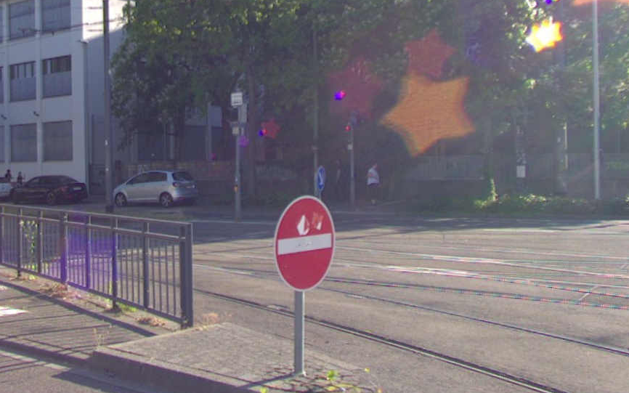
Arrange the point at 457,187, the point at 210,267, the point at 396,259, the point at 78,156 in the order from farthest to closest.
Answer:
1. the point at 78,156
2. the point at 457,187
3. the point at 396,259
4. the point at 210,267

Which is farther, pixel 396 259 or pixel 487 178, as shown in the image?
pixel 487 178

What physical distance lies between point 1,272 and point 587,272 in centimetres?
817

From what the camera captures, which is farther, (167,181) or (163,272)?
(167,181)

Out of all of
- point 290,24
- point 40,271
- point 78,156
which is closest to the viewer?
point 40,271

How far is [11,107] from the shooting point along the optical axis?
42196 millimetres

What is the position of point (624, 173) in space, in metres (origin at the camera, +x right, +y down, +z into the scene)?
(11.35, -0.90, 30.14)

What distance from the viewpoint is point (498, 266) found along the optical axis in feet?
37.7

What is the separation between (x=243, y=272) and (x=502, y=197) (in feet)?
48.3

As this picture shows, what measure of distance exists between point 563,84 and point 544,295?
19.5 meters

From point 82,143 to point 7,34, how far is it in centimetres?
977

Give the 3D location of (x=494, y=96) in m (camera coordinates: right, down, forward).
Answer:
(5.36, -3.00, 23.57)

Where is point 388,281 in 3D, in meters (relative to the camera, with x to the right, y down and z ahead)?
(0.92, 1.07, 9.91)

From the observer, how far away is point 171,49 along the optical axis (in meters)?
25.9

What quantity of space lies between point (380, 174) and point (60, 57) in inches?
821

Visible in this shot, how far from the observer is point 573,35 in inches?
1148

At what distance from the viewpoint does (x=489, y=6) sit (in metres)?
21.3

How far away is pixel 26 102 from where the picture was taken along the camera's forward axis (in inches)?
1636

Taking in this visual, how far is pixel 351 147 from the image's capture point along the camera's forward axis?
3112 centimetres

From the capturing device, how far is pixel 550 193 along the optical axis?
29.4 m

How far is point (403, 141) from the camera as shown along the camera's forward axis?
30171 mm

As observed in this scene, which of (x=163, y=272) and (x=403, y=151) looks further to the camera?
(x=403, y=151)

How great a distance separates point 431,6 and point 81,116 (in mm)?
21659
